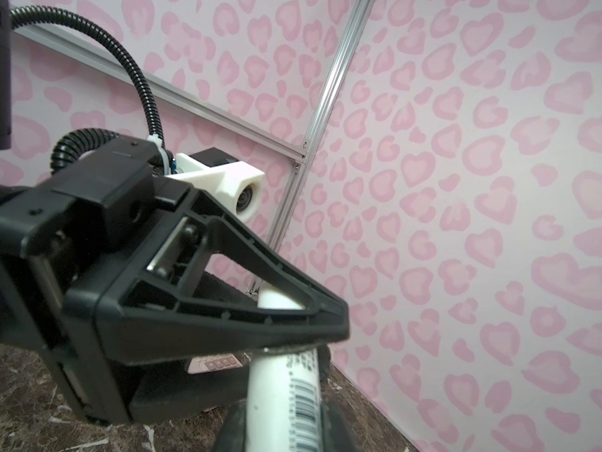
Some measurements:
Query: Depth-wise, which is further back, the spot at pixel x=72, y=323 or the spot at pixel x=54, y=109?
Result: The spot at pixel x=54, y=109.
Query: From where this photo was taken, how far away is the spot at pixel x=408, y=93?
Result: 69.8 centimetres.
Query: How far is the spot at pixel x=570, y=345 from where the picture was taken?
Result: 47.0 centimetres.
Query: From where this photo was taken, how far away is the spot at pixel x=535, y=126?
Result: 54.3 centimetres.
